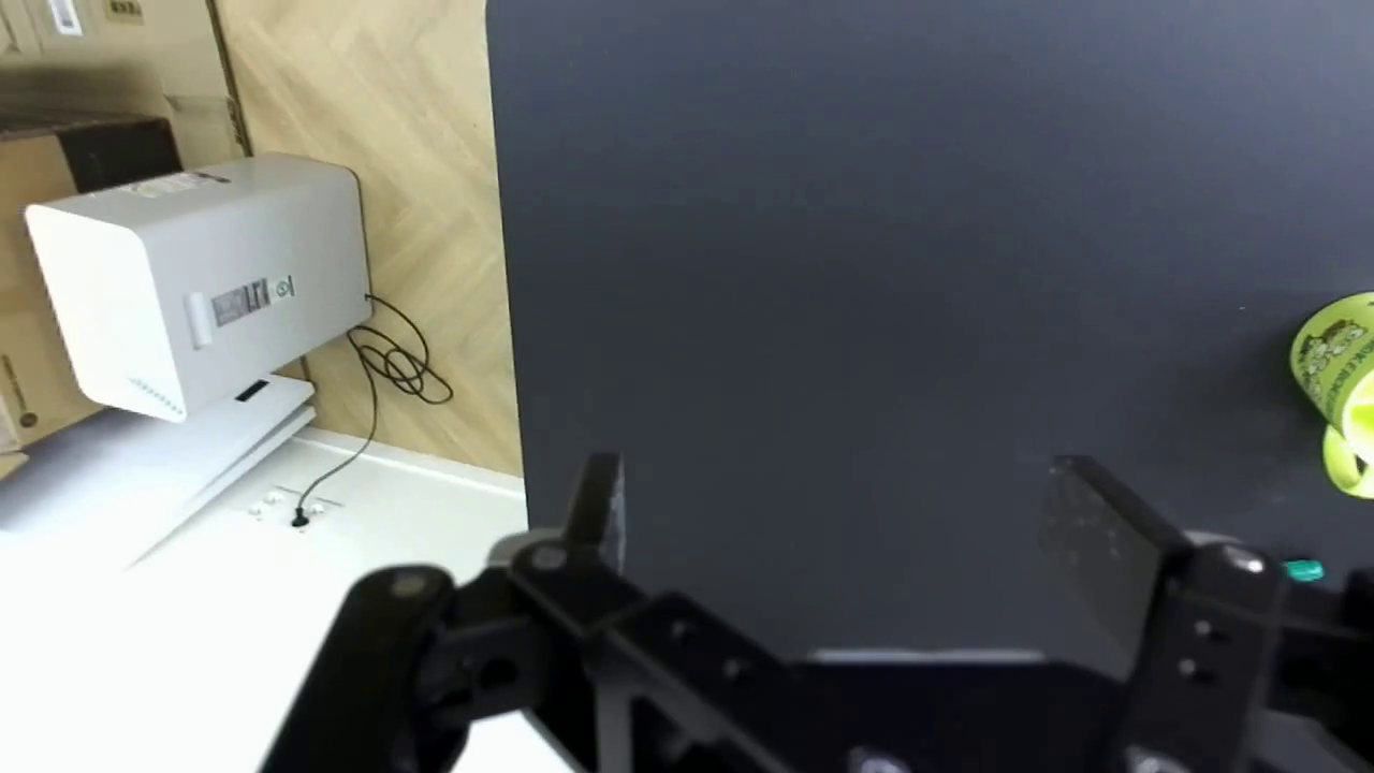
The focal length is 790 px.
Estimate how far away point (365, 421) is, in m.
2.038
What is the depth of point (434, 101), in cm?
160.9
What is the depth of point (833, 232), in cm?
62.3
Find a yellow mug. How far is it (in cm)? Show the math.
Location: (1333, 347)
Edge pixels: (1332, 304), (1332, 479)
Size in pixels = 479 - 304 = 175 px
Real size ≈ 11.9 cm
Distance = focal length * real size / size in pixels = 790 * 11.9 / 175 = 53.7 cm
